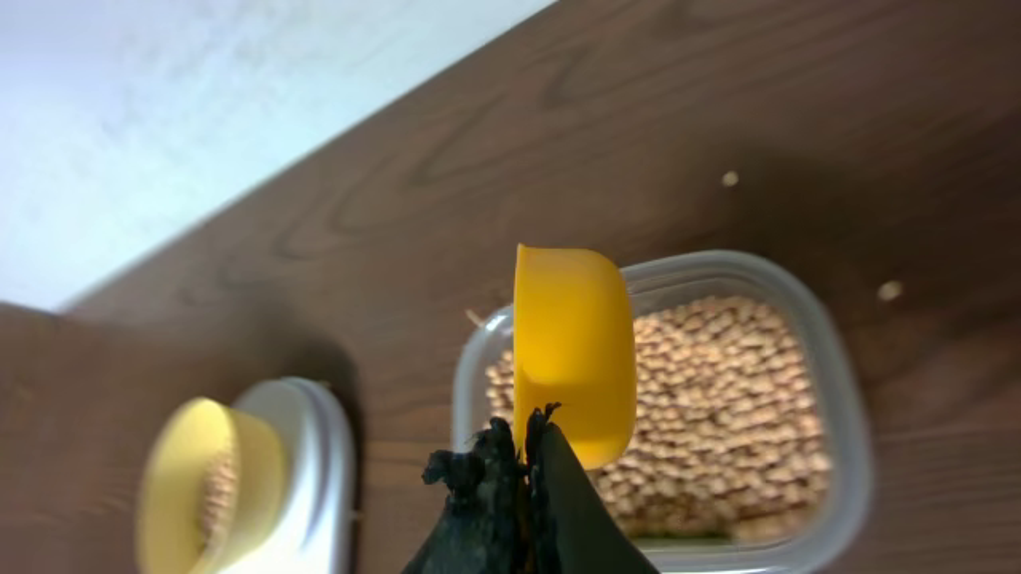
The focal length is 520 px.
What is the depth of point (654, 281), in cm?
21.6
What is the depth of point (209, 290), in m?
0.604
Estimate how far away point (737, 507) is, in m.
0.190
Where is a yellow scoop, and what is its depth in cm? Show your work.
Pixel: (571, 310)
Edge pixels: (514, 357), (634, 357)
Size in pixels = 634 − 514 = 120 px
Real size ≈ 2.9 cm
Distance = focal length × real size / size in pixels = 520 × 2.9 / 120 = 12.6 cm
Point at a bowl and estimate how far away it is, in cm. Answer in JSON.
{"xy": [211, 431], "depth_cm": 39.0}
